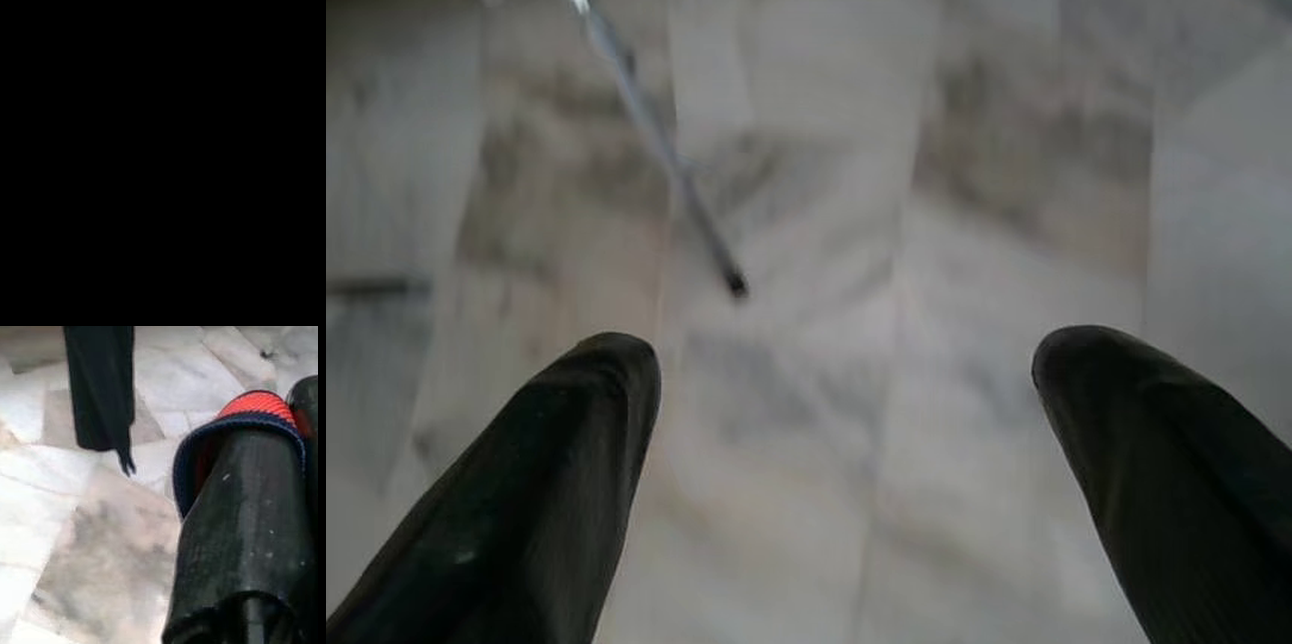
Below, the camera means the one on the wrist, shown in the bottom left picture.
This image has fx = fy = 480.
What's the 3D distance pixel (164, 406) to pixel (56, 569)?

about 48.8 cm

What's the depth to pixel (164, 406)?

about 122.3 cm

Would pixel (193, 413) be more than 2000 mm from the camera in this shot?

no

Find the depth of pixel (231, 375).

about 129.1 cm

